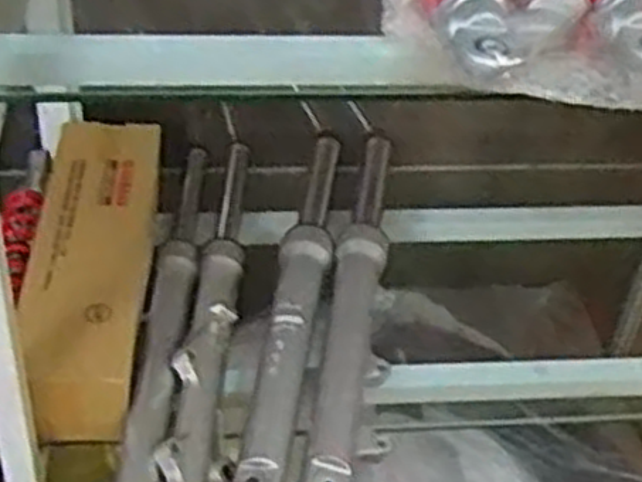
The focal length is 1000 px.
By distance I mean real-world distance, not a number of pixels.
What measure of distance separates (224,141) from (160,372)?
31.5 cm

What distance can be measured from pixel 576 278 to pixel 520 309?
3.16 inches

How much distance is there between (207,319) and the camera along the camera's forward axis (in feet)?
2.959

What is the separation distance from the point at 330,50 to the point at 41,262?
346 mm

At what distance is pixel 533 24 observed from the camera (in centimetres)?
65.4

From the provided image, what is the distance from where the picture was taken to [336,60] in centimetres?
68.1

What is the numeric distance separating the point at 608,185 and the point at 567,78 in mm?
576

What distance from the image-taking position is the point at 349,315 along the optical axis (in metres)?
0.942

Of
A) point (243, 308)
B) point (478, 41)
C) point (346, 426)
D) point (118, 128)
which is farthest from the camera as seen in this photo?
point (118, 128)

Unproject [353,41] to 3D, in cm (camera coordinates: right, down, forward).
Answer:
(2.3, -13.9, 68.9)

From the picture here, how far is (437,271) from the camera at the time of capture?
122.8 centimetres

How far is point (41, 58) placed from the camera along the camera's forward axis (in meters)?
0.657

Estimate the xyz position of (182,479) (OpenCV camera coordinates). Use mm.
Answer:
(-107, 184, 781)

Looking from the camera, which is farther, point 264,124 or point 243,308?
point 264,124

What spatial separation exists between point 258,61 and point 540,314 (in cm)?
72.9

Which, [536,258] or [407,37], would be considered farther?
[536,258]

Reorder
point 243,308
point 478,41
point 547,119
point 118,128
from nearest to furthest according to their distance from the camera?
point 478,41 → point 243,308 → point 118,128 → point 547,119

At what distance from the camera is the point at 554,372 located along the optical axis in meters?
0.949

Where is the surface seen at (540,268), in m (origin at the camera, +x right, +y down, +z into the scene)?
(0.274, 0.034, 1.257)

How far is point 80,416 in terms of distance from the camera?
2.712 ft

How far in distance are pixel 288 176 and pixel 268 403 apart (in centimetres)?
34.2

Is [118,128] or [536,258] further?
[536,258]

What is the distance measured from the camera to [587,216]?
1119 mm
